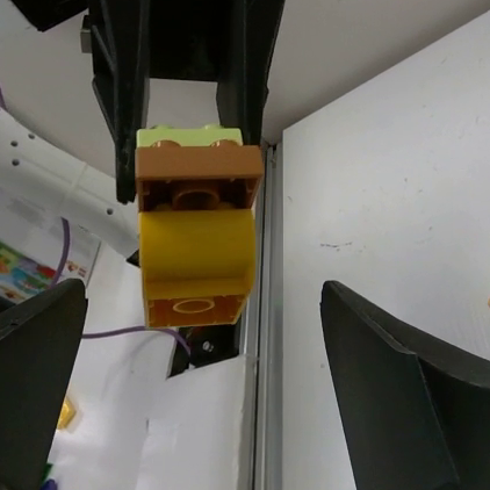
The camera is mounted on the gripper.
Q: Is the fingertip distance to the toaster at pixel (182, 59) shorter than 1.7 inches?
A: not visible
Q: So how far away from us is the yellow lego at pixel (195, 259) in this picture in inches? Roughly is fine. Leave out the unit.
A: 5
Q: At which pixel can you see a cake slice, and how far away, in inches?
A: not found
